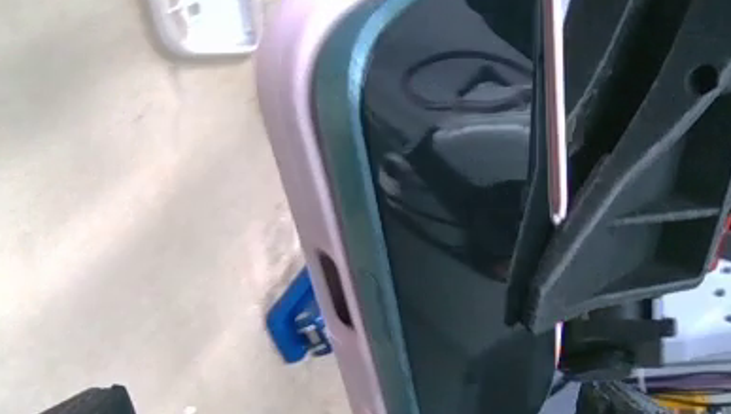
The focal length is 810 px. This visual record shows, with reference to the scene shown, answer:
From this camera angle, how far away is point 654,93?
21.4 centimetres

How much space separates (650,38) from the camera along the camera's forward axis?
0.767 ft

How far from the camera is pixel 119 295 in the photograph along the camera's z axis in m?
0.360

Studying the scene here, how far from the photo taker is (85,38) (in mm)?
368

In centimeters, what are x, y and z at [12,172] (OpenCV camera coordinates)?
(-13.9, -1.3, 32.6)

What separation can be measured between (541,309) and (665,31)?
0.094 m

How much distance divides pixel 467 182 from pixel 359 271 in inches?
1.33

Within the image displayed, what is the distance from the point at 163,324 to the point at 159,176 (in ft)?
0.229

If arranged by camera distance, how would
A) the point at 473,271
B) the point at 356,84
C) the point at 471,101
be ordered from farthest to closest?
the point at 473,271
the point at 471,101
the point at 356,84

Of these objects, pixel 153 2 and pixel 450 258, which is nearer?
pixel 450 258

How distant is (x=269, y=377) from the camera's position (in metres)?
0.433

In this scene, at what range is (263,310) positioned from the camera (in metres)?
0.438

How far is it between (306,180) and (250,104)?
34.1 cm

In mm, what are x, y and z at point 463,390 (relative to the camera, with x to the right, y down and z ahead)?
(22, 41, 179)

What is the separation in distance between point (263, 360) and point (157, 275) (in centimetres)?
8.3

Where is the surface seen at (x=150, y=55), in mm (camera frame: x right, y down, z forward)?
(-103, -72, 398)

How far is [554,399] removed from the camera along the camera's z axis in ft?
2.409

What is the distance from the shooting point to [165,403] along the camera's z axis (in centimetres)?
37.0

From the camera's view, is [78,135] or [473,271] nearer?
[473,271]

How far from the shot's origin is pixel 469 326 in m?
0.174

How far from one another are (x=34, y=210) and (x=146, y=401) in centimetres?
9.7

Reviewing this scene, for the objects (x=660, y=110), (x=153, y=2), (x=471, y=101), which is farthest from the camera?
(x=153, y=2)

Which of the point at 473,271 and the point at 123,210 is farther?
the point at 123,210
